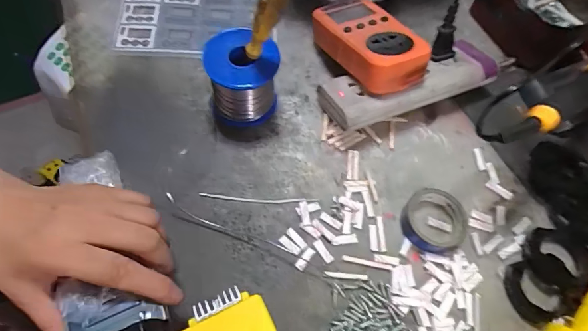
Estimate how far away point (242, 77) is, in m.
0.31
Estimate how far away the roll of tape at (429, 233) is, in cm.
32.5
